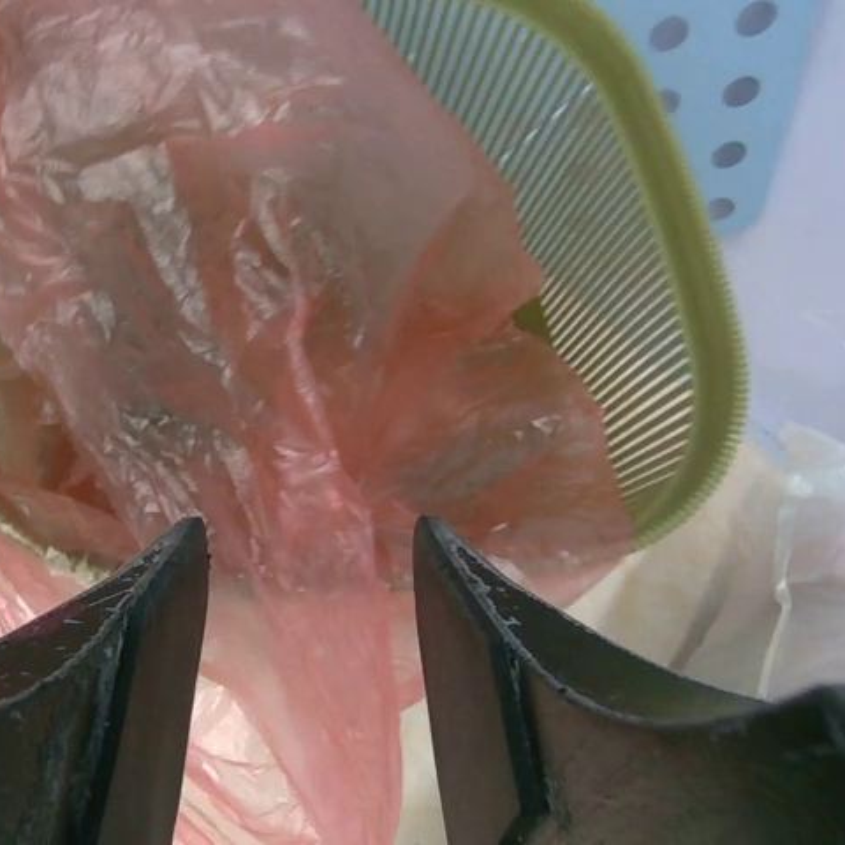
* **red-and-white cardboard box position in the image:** not visible
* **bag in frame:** YES
